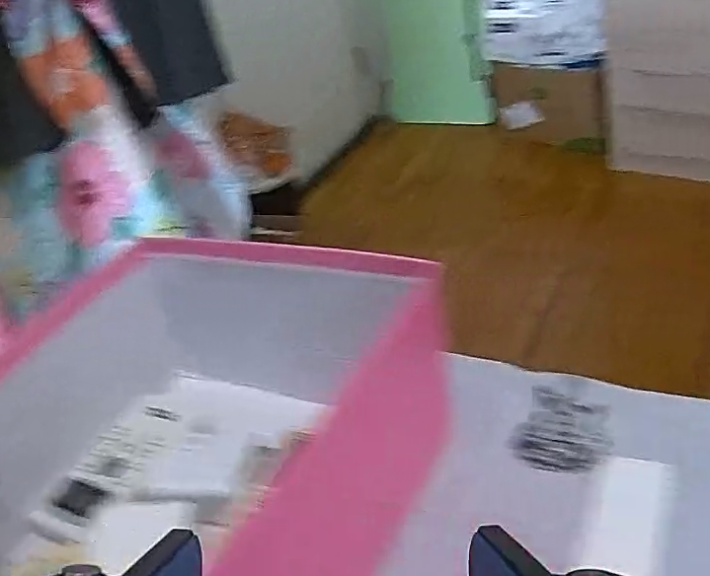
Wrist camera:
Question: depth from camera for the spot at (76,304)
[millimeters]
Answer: 411 millimeters

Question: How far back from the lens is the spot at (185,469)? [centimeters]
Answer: 37.8 centimeters

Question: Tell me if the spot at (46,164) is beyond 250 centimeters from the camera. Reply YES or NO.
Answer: NO

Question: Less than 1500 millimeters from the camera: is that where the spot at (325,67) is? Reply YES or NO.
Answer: NO

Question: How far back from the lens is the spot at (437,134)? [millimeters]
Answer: 2392 millimeters

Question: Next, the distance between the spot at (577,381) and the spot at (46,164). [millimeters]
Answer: 901 millimeters

